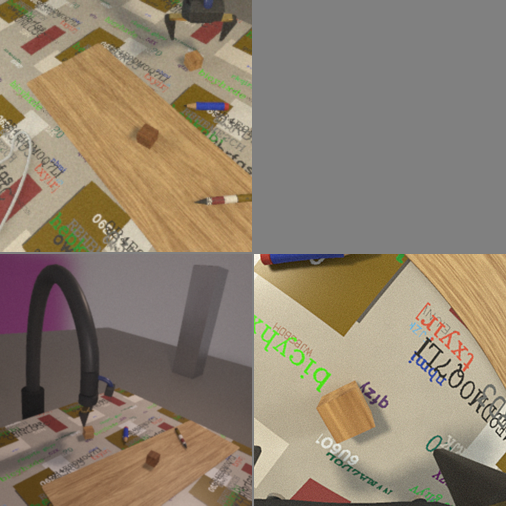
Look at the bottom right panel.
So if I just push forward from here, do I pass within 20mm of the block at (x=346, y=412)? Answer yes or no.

Yes.

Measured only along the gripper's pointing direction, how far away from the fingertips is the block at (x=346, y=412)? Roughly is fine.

4cm.

